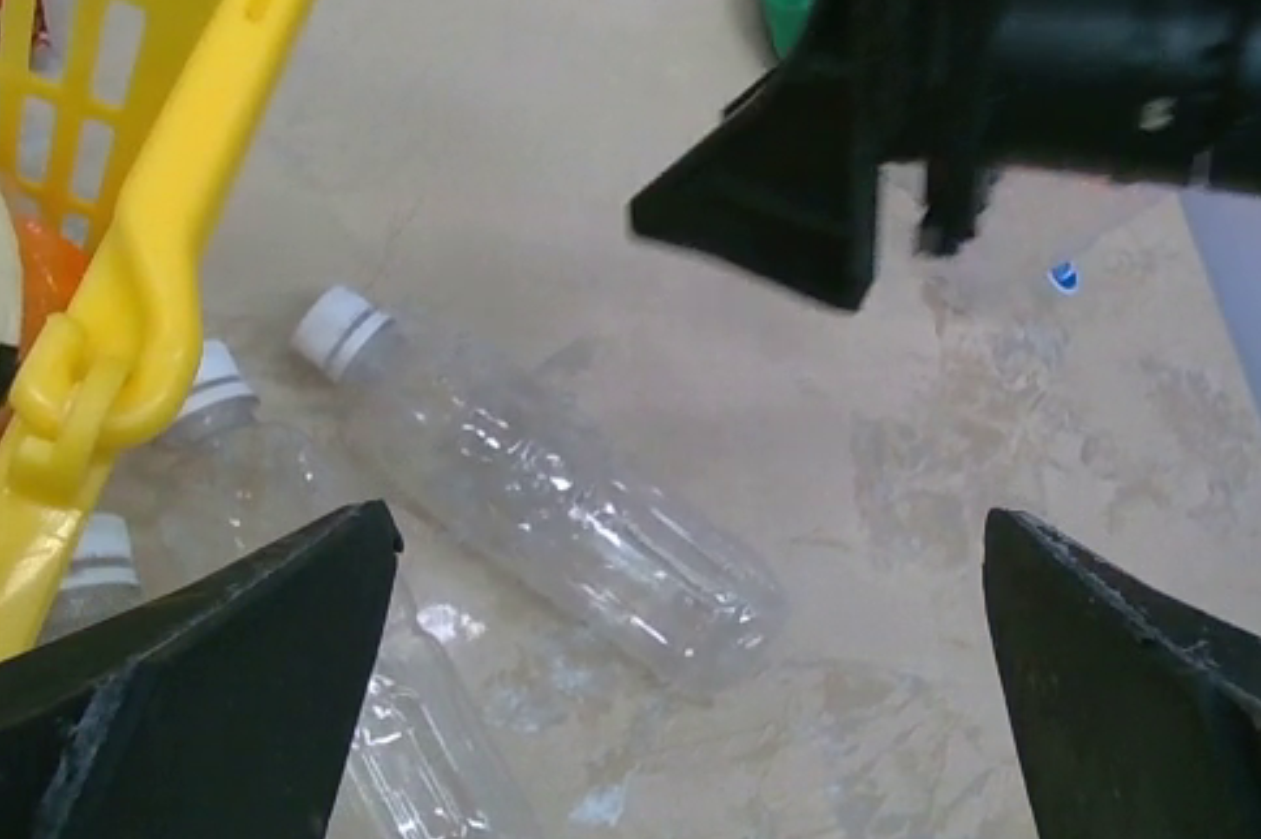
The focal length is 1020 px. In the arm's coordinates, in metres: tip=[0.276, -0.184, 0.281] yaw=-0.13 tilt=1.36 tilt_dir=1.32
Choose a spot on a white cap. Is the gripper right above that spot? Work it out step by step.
White cap: pixel (340, 321)
Where the gripper would land: (333, 747)
Offset right in the image ≈ -0.031 m
Offset up in the image ≈ 0.139 m
Image right, in the arm's axes = (cos(yaw), sin(yaw)) = (cos(-0.13), sin(-0.13)) = (0.992, -0.130)
Image up, in the arm's axes = (-sin(yaw), cos(yaw)) = (0.130, 0.992)
Move = offset right × image right + offset up × image up = -0.031 × (0.992, -0.130) + 0.139 × (0.130, 0.992) = (-0.013, 0.142) m
Goal = tip + move = (0.276, -0.184) + (-0.013, 0.142) = (0.263, -0.042) m
Length of the move = √((-0.013)² + 0.142²) = 0.143 m
Lined up (within 0.02 m)? 0.143 ≥ 0.02, so no
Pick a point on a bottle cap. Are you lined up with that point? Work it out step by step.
Bottle cap: pixel (102, 561)
Where the gripper would land: (333, 747)
Offset right in the image ≈ -0.083 m
Offset up in the image ≈ 0.044 m
Image right, in the arm's axes = (cos(yaw), sin(yaw)) = (cos(-0.13), sin(-0.13)) = (0.992, -0.130)
Image up, in the arm's axes = (-sin(yaw), cos(yaw)) = (0.130, 0.992)
Move = offset right × image right + offset up × image up = -0.083 × (0.992, -0.130) + 0.044 × (0.130, 0.992) = (-0.077, 0.054) m
Goal = tip + move = (0.276, -0.184) + (-0.077, 0.054) = (0.199, -0.130) m
Length of the move = √((-0.077)² + 0.054²) = 0.094 m
Lined up (within 0.02 m)? 0.094 ≥ 0.02, so no
